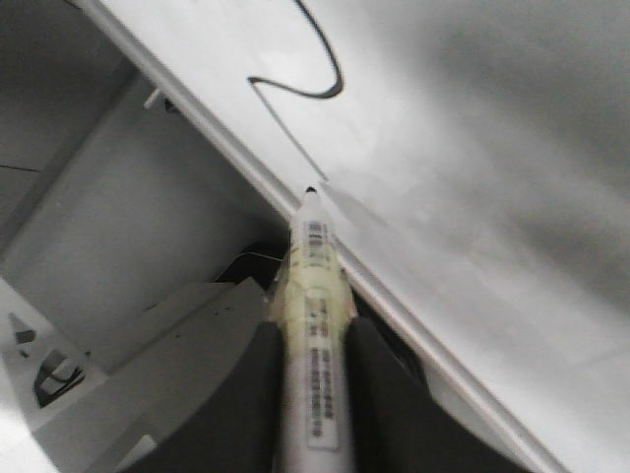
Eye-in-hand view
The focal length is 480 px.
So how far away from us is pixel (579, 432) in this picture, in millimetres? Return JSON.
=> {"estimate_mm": 164}
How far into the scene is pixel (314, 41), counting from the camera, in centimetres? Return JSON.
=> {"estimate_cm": 13.4}
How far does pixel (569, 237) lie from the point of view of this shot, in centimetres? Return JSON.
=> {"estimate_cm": 10.8}
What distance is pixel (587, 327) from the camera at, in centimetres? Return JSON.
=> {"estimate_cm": 12.4}
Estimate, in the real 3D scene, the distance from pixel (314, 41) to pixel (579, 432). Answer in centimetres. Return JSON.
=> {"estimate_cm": 15.2}
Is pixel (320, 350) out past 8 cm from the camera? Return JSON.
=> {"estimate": true}
